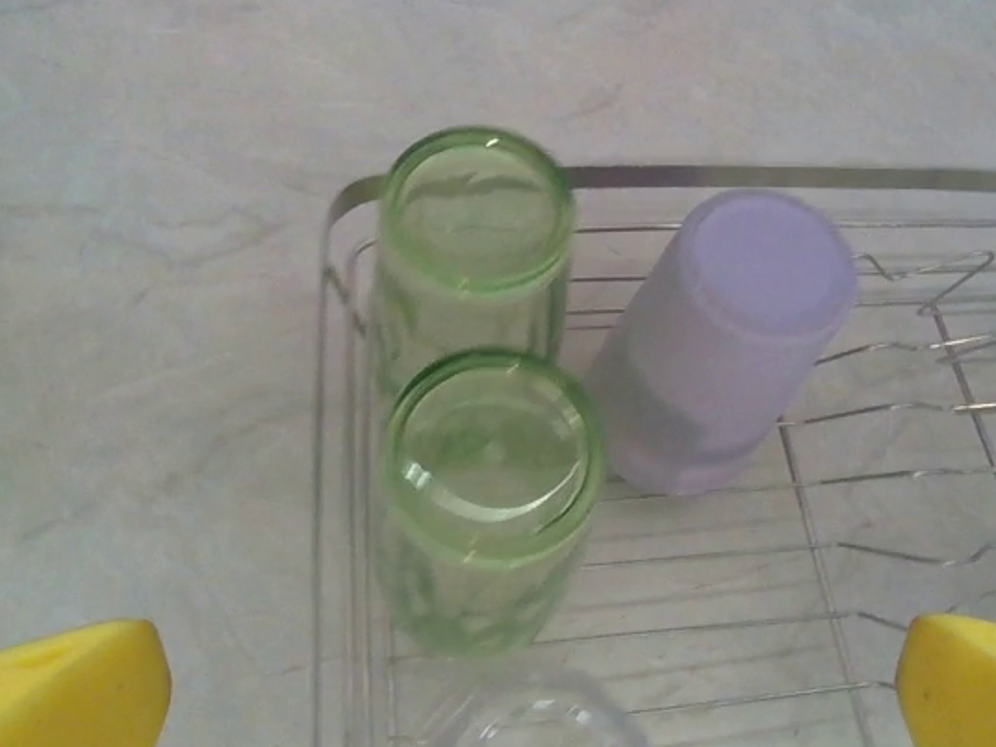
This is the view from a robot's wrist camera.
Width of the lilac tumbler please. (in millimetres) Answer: Looks like 67 mm.
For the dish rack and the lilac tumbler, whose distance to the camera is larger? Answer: The dish rack sits farther back.
